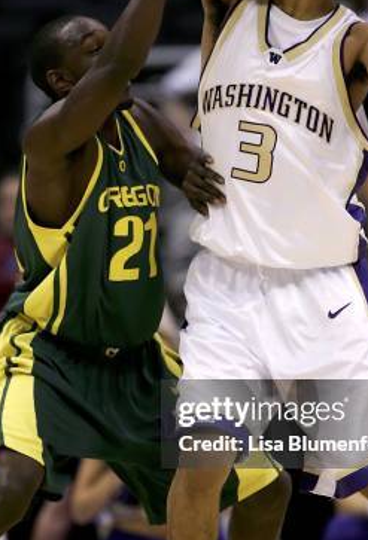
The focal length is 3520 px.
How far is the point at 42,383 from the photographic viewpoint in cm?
1011

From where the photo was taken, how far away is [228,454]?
9.73m

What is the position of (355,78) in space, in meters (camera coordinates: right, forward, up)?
(0.49, 9.98, 0.54)

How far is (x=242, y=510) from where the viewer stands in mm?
10451

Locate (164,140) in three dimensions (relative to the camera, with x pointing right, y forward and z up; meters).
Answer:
(-0.06, 10.66, 0.39)

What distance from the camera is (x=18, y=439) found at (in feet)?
32.1

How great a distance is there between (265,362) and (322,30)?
97 centimetres

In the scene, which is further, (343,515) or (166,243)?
(166,243)

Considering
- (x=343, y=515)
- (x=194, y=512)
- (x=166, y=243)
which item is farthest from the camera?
(x=166, y=243)

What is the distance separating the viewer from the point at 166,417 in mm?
10329

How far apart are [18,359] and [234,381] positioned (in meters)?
0.73

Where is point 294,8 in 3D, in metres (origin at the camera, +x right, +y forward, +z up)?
(0.32, 10.26, 0.76)

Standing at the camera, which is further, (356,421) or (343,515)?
(343,515)

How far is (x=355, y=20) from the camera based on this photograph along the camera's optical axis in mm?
10128

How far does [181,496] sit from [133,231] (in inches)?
35.4

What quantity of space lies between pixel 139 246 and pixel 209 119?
426 mm

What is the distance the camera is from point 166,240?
65.1 ft

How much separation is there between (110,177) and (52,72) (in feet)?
1.20

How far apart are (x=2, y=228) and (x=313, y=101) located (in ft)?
30.3

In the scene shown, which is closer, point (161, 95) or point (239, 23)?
point (239, 23)

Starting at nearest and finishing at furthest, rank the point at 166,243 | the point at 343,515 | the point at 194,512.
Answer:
the point at 194,512 < the point at 343,515 < the point at 166,243

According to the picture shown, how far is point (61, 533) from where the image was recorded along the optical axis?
15.2 metres

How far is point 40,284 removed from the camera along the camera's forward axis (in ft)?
33.4
